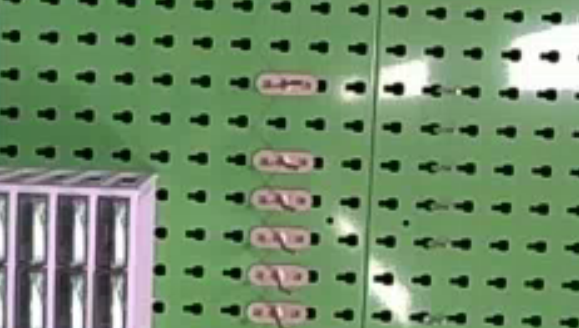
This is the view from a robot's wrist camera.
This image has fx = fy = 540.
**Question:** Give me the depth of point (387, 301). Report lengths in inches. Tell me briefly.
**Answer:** Measured from the camera, point (387, 301) is 29.3 inches away.

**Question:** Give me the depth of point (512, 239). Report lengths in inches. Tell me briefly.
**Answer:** Measured from the camera, point (512, 239) is 29.7 inches away.

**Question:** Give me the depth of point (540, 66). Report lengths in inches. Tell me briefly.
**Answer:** Measured from the camera, point (540, 66) is 28.9 inches away.

